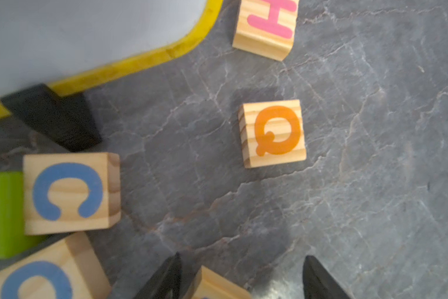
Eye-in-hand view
Question: Is my hand over to the right of the block near 71,183?
1: No
2: Yes
Answer: 2

Question: Say the whiteboard near 34,33 slides left. Does it end up farther from the gripper?
1: Yes
2: No
Answer: 1

Question: Considering only down and up in the image, which one brings the gripper closer to the whiteboard near 34,33?
1: down
2: up
Answer: 2

